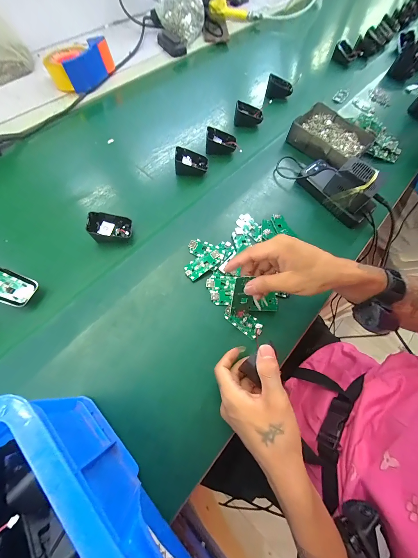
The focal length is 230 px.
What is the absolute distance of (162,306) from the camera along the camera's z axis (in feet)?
1.18

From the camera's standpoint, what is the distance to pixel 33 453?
0.16 m

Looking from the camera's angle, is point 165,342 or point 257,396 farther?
point 165,342

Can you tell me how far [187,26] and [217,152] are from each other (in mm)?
497

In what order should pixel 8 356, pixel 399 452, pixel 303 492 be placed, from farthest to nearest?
pixel 8 356 → pixel 399 452 → pixel 303 492

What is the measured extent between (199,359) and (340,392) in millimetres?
242

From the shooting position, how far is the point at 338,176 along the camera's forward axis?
0.41 m

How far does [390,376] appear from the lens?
368mm

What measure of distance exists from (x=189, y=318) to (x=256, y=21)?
1.07 meters

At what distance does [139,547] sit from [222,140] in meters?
0.61

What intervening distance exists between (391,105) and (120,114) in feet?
2.52

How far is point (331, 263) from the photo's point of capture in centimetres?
26.6

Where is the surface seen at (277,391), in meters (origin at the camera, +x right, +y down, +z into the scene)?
(0.070, 0.115, 0.233)

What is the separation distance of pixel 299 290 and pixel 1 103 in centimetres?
90.2

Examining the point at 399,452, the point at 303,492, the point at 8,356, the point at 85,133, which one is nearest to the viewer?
the point at 303,492

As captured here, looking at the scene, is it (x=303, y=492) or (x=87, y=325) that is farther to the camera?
(x=87, y=325)

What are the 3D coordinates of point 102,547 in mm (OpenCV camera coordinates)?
(-69, 175, 149)

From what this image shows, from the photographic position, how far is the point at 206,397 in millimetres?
323

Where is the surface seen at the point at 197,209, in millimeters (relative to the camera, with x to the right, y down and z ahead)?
(-21, -128, 422)

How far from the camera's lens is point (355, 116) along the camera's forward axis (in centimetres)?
58.6

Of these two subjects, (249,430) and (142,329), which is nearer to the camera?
(249,430)

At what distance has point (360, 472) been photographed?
0.963 feet

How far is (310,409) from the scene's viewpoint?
39.2 centimetres
